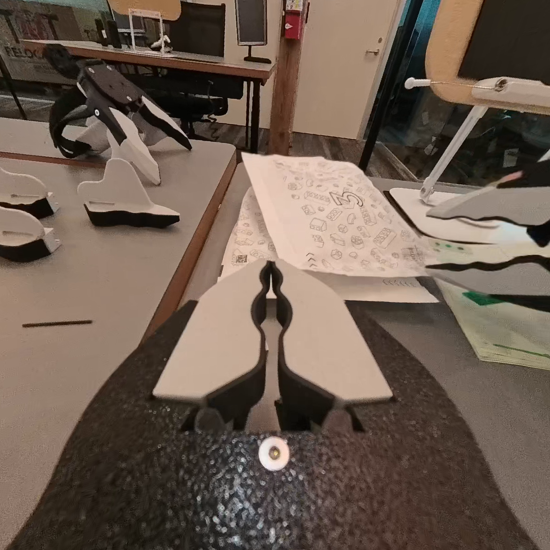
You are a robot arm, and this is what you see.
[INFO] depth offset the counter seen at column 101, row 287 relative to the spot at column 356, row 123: -322 centimeters
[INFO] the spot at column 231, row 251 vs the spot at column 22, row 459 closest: the spot at column 22, row 459
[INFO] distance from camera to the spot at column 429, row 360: 21 centimeters
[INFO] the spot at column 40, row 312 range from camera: 16 centimeters
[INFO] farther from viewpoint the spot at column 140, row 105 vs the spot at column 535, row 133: the spot at column 535, row 133
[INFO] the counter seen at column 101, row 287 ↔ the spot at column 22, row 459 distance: 11 centimeters
